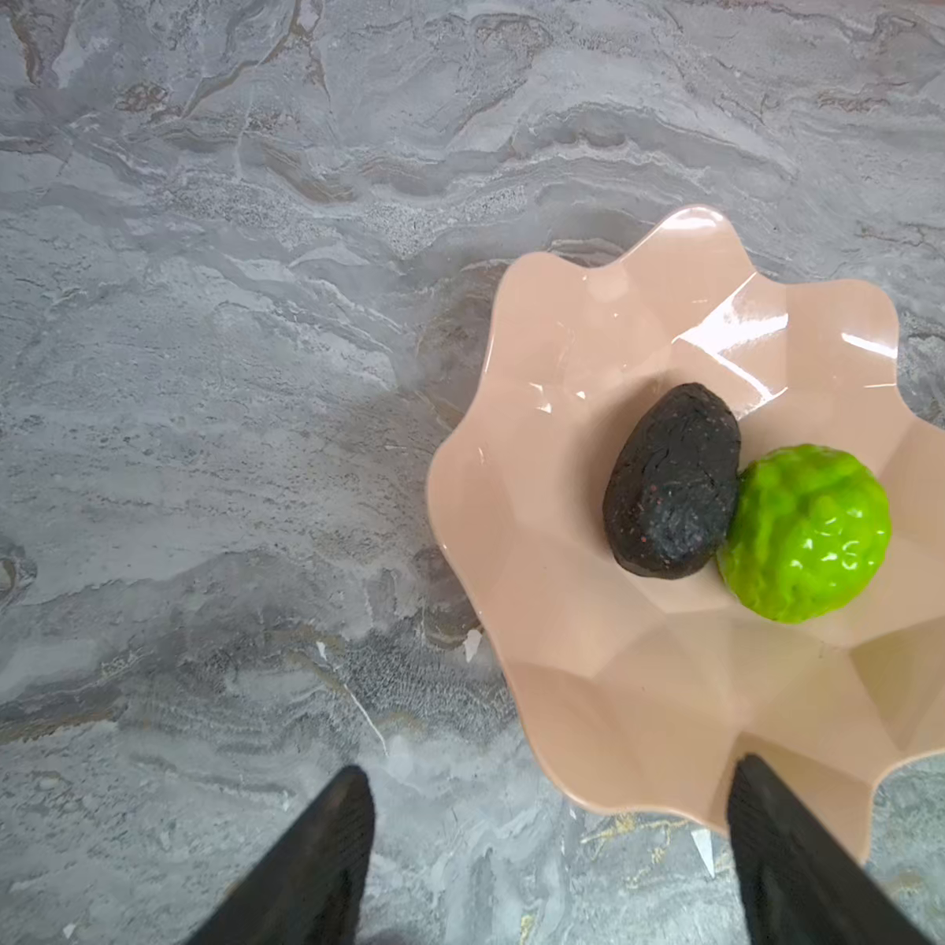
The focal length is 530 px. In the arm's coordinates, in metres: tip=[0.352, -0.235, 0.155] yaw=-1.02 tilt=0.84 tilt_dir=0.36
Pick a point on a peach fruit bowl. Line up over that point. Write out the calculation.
Peach fruit bowl: pixel (628, 680)
Spot straight below the gripper: (473, 738)
Gap right in the picture ≈ 0.061 m
Gap up in the picture ≈ 0.020 m
Picture right, in the arm's axes = (cos(yaw), sin(yaw)) = (cos(-1.02), sin(-1.02)) = (0.523, -0.852)
Picture up, in the arm's axes = (-sin(yaw), cos(yaw)) = (0.852, 0.523)
Move = gap right · picture right + gap up · picture up = 0.061 · (0.523, -0.852) + 0.020 · (0.852, 0.523) = (0.049, -0.042) m
Goal = tip + move = (0.352, -0.235) + (0.049, -0.042) = (0.401, -0.277) m
Distance to move = √(0.049² + (-0.042)²) = 0.065 m
Lined up to begin with (within 0.02 m)? 0.065 ≥ 0.02, so no
